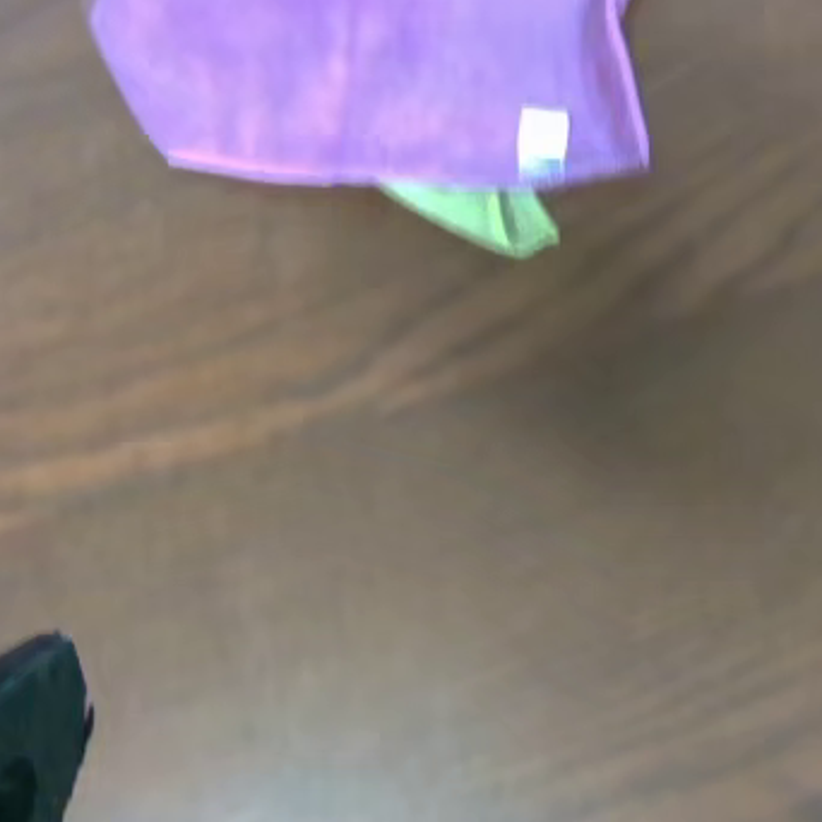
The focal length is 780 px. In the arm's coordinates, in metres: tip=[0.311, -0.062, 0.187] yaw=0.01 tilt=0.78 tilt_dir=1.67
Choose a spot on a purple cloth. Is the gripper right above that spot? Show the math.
Purple cloth: pixel (299, 80)
Where the gripper would land: (500, 696)
Error right in the image ~ -0.089 m
Error up in the image ~ 0.269 m
Image right, in the arm's axes = (cos(yaw), sin(yaw)) = (cos(0.01), sin(0.01)) = (1.000, 0.010)
Image up, in the arm's axes = (-sin(yaw), cos(yaw)) = (-0.010, 1.000)
Move = error right * image right + error up * image up = -0.089 * (1.000, 0.010) + 0.269 * (-0.010, 1.000) = (-0.092, 0.268) m
Goal = tip + move = (0.311, -0.062) + (-0.092, 0.268) = (0.219, 0.206) m
Distance to move = sqrt((-0.092)**2 + 0.268**2) = 0.283 m
Lined up (within 0.02 m)? 0.283 >= 0.02, so no
